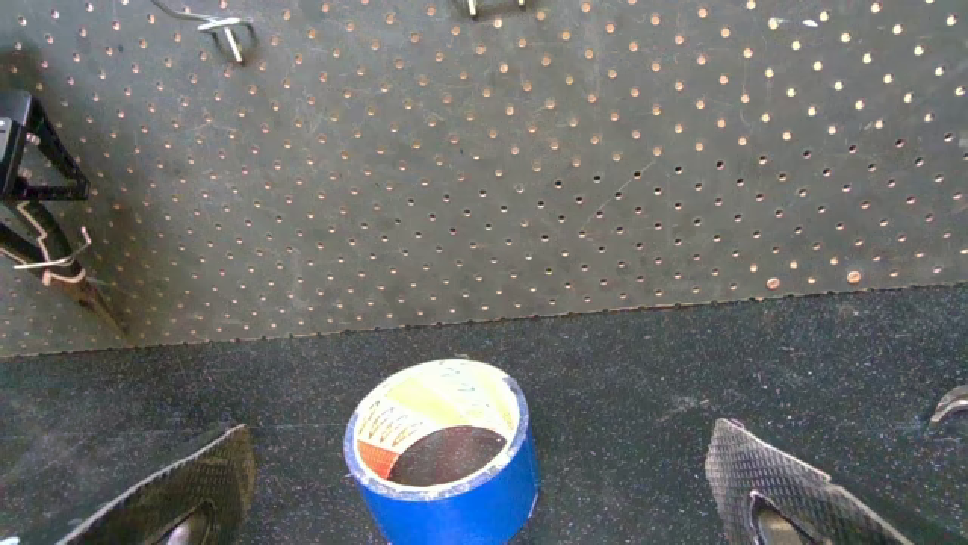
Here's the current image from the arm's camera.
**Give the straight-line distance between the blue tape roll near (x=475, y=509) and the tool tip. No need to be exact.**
Something like 5 inches.

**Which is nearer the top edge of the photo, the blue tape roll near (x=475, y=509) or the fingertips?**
The fingertips are closer to the top edge than the blue tape roll near (x=475, y=509).

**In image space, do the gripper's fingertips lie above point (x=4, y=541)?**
Yes.

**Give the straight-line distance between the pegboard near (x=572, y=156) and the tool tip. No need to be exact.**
Something like 10 inches.

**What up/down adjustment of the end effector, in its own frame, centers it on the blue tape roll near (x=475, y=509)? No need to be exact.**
Move 5 inches down.

